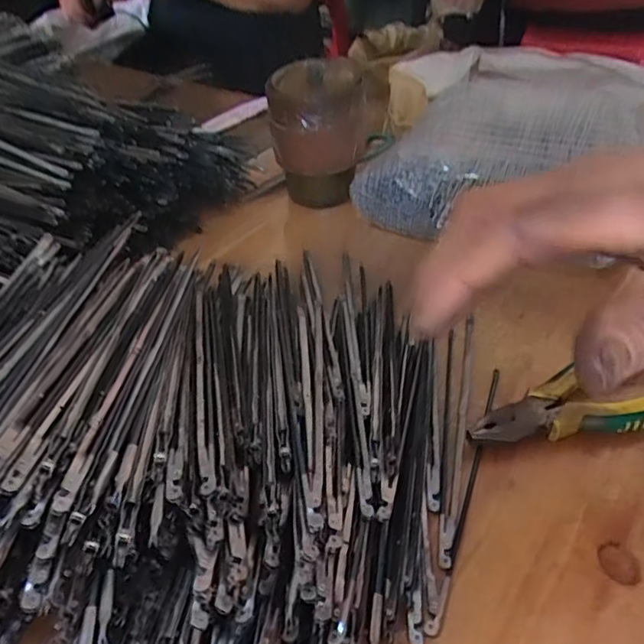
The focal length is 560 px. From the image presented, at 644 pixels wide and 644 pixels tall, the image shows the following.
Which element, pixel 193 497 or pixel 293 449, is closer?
pixel 193 497

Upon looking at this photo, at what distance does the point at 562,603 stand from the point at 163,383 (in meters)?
0.22

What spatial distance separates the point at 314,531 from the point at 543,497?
13.6cm

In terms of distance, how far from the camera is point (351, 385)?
33.4 cm

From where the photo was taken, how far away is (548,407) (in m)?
0.33

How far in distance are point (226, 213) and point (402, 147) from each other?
17.7 centimetres

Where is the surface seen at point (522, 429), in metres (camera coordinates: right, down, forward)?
(0.113, 0.061, 0.318)

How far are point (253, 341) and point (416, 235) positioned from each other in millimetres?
200

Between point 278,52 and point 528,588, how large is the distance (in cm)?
98.3

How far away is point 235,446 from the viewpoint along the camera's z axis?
0.27m

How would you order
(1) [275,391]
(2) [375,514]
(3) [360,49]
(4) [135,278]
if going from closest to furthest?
(2) [375,514] < (1) [275,391] < (4) [135,278] < (3) [360,49]

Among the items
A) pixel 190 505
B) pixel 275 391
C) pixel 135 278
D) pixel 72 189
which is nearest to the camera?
pixel 190 505

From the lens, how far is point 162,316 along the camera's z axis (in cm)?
32.6

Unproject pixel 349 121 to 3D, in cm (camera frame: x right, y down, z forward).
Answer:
(2.4, -17.2, 48.2)

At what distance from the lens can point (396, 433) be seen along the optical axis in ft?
1.01

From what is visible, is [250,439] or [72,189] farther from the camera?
[72,189]

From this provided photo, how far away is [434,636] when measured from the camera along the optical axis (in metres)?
0.25

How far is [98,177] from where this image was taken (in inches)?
17.16

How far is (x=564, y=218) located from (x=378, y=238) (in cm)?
32.1

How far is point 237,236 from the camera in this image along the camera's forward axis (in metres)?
0.51

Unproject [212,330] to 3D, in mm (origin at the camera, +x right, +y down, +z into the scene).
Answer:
(-67, 5, 343)

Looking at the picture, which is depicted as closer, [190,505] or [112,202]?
[190,505]

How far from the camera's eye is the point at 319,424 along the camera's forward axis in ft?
0.97
